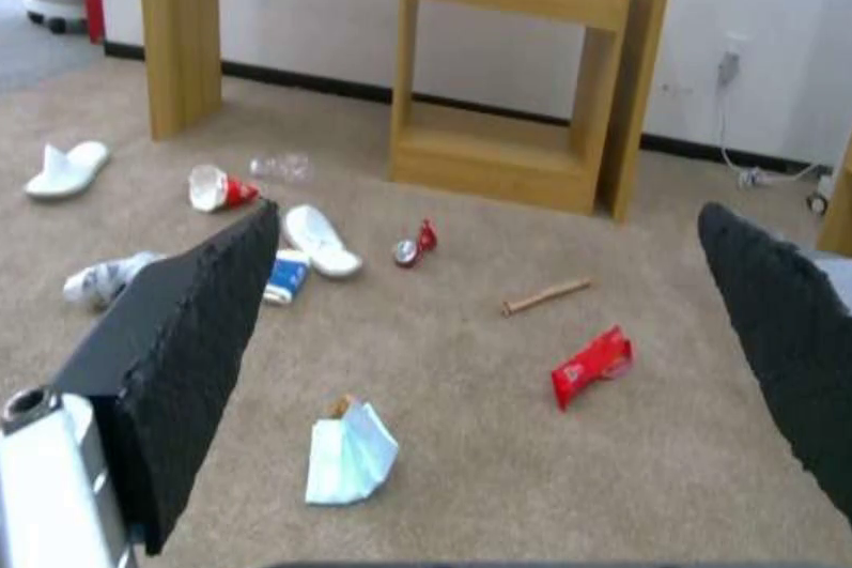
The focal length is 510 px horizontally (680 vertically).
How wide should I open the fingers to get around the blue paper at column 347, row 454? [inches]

Around 4.5 inches, I'd say.

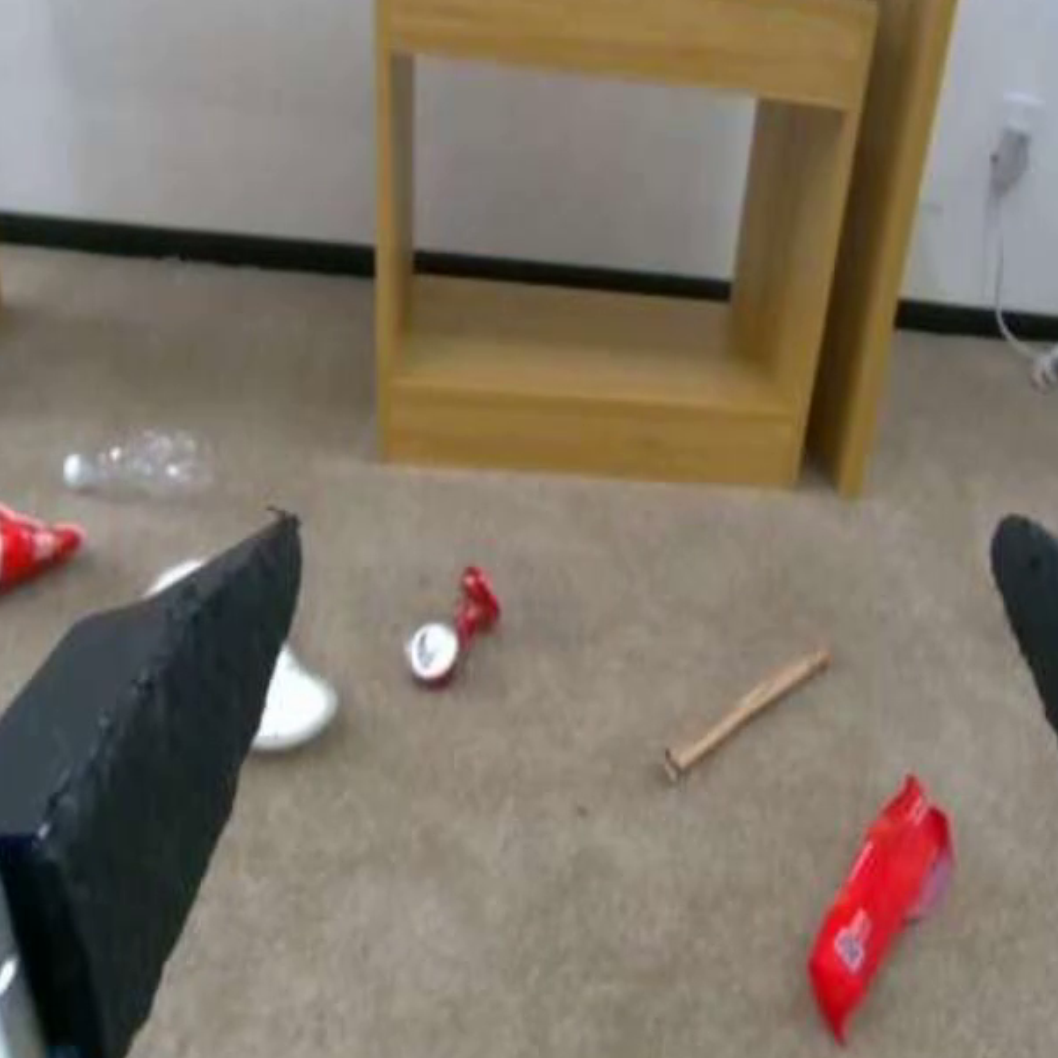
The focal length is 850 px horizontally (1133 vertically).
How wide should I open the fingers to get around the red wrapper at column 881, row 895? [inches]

Around 2.2 inches, I'd say.

